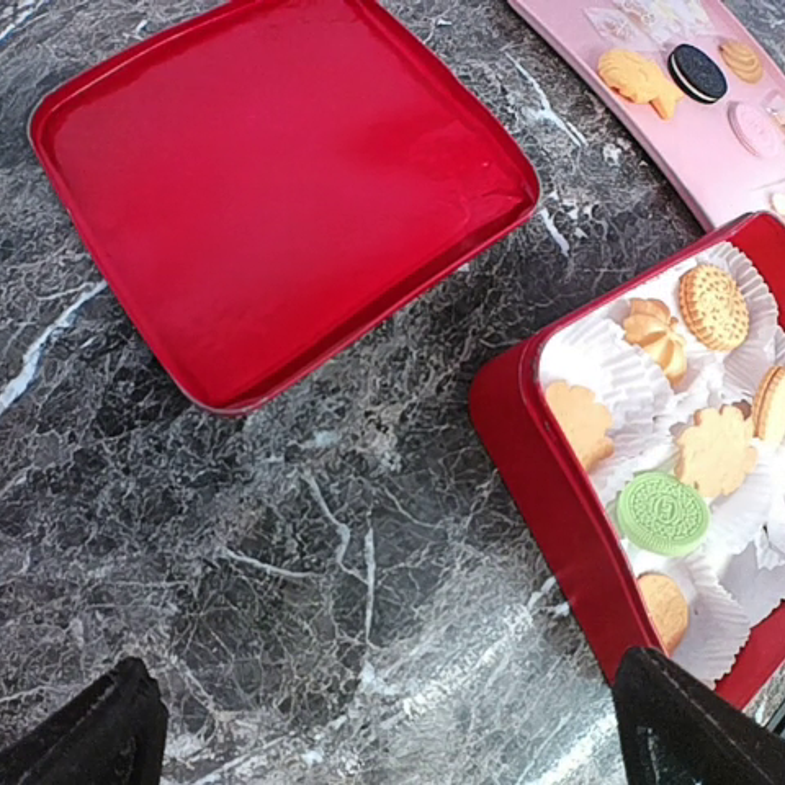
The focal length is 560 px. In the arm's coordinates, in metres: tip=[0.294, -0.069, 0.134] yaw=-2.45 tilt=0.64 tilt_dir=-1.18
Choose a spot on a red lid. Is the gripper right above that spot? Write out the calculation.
Red lid: pixel (270, 172)
Spot straight below the gripper: (322, 593)
Error right in the image ~ -0.025 m
Error up in the image ~ 0.177 m
Image right, in the arm's axes = (cos(yaw), sin(yaw)) = (cos(-2.45), sin(-2.45)) = (-0.770, -0.638)
Image up, in the arm's axes = (-sin(yaw), cos(yaw)) = (0.638, -0.770)
Move = error right * image right + error up * image up = -0.025 * (-0.770, -0.638) + 0.177 * (0.638, -0.770) = (0.132, -0.120) m
Target = tip + move = (0.294, -0.069) + (0.132, -0.120) = (0.426, -0.189) m
Length of the move = sqrt(0.132**2 + (-0.120)**2) = 0.178 m
Lined up (within 0.02 m)? 0.178 >= 0.02, so no
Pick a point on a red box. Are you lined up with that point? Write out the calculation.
Red box: pixel (547, 481)
Spot straight below the gripper: (322, 593)
Error right in the image ~ 0.076 m
Error up in the image ~ 0.041 m
Image right, in the arm's axes = (cos(yaw), sin(yaw)) = (cos(-2.45), sin(-2.45)) = (-0.770, -0.638)
Image up, in the arm's axes = (-sin(yaw), cos(yaw)) = (0.638, -0.770)
Move = error right * image right + error up * image up = 0.076 * (-0.770, -0.638) + 0.041 * (0.638, -0.770) = (-0.032, -0.080) m
Target = tip + move = (0.294, -0.069) + (-0.032, -0.080) = (0.262, -0.149) m
Length of the move = sqrt((-0.032)**2 + (-0.080)**2) = 0.086 m
Lined up (within 0.02 m)? 0.086 >= 0.02, so no
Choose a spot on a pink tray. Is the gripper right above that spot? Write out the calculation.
Pink tray: pixel (725, 183)
Spot straight below the gripper: (322, 593)
Error right in the image ~ 0.245 m
Error up in the image ~ 0.216 m
Image right, in the arm's axes = (cos(yaw), sin(yaw)) = (cos(-2.45), sin(-2.45)) = (-0.770, -0.638)
Image up, in the arm's axes = (-sin(yaw), cos(yaw)) = (0.638, -0.770)
Move = error right * image right + error up * image up = 0.245 * (-0.770, -0.638) + 0.216 * (0.638, -0.770) = (-0.051, -0.323) m
Target = tip + move = (0.294, -0.069) + (-0.051, -0.323) = (0.243, -0.392) m
Length of the move = sqrt((-0.051)**2 + (-0.323)**2) = 0.327 m
Lined up (within 0.02 m)? 0.327 >= 0.02, so no
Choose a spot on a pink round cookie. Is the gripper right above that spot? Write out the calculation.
Pink round cookie: pixel (758, 131)
Spot straight below the gripper: (322, 593)
Error right in the image ~ 0.300 m
Error up in the image ~ 0.273 m
Image right, in the arm's axes = (cos(yaw), sin(yaw)) = (cos(-2.45), sin(-2.45)) = (-0.770, -0.638)
Image up, in the arm's axes = (-sin(yaw), cos(yaw)) = (0.638, -0.770)
Move = error right * image right + error up * image up = 0.300 * (-0.770, -0.638) + 0.273 * (0.638, -0.770) = (-0.057, -0.402) m
Target = tip + move = (0.294, -0.069) + (-0.057, -0.402) = (0.237, -0.471) m
Length of the move = sqrt((-0.057)**2 + (-0.402)**2) = 0.406 m
Lined up (within 0.02 m)? 0.406 >= 0.02, so no
